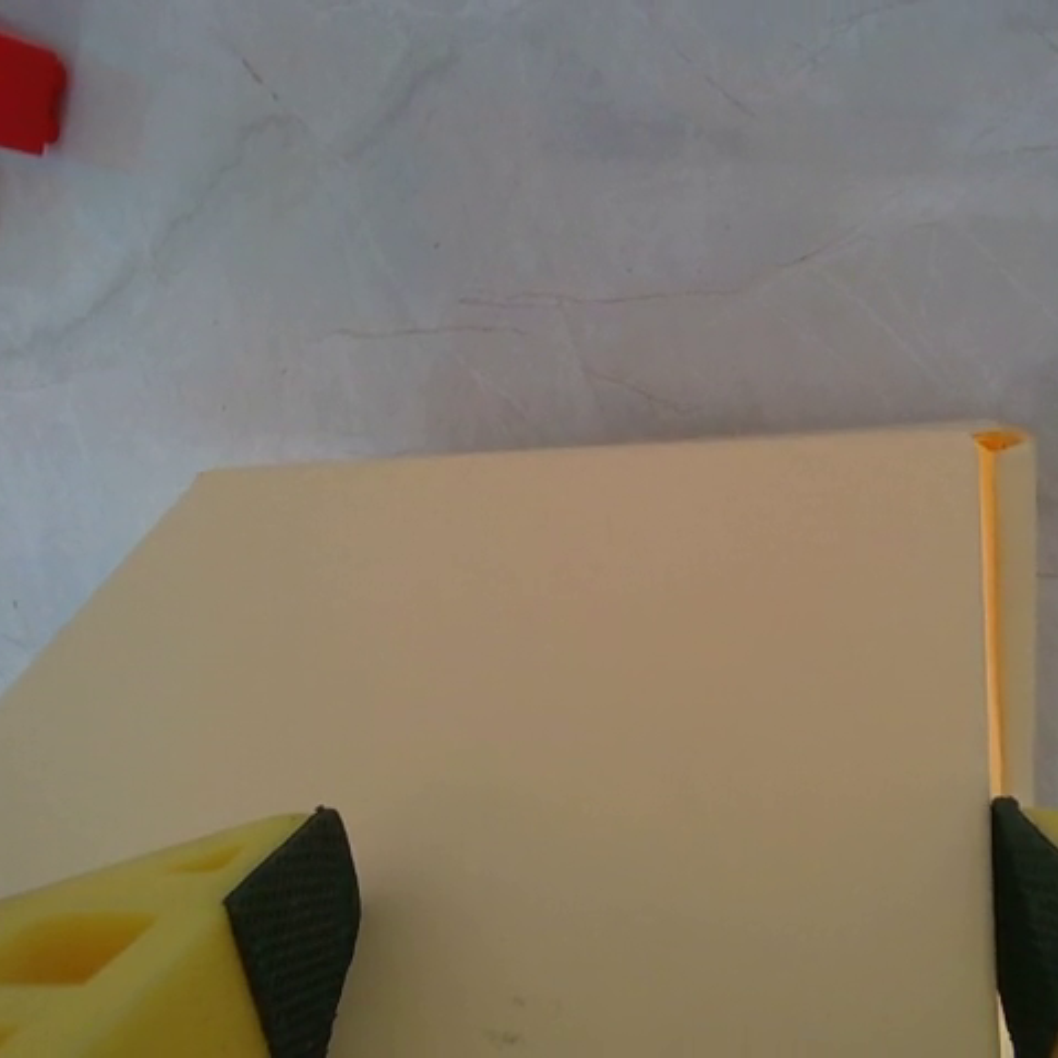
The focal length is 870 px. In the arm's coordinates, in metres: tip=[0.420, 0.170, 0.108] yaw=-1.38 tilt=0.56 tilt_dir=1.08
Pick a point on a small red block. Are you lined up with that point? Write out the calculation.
Small red block: pixel (7, 78)
Where the gripper would land: (660, 858)
Offset right in the image ~ -0.250 m
Offset up in the image ~ 0.151 m
Image right, in the arm's axes = (cos(yaw), sin(yaw)) = (cos(-1.38), sin(-1.38)) = (0.190, -0.982)
Image up, in the arm's axes = (-sin(yaw), cos(yaw)) = (0.982, 0.190)
Move = offset right * image right + offset up * image up = -0.250 * (0.190, -0.982) + 0.151 * (0.982, 0.190) = (0.101, 0.274) m
Goal = tip + move = (0.420, 0.170) + (0.101, 0.274) = (0.521, 0.444) m
Distance to move = sqrt(0.101**2 + 0.274**2) = 0.292 m
Lined up (within 0.02 m)? 0.292 >= 0.02, so no
